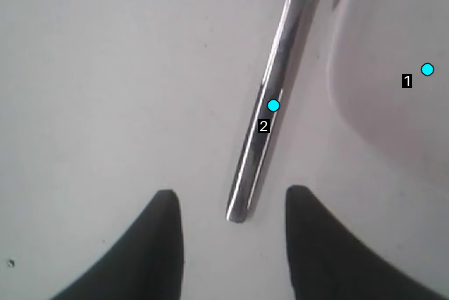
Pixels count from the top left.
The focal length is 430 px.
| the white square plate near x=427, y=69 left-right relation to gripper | Right. |
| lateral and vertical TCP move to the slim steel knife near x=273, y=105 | Right by 2.0 cm, up by 2.0 cm. |
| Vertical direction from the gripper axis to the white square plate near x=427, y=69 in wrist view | Up. |
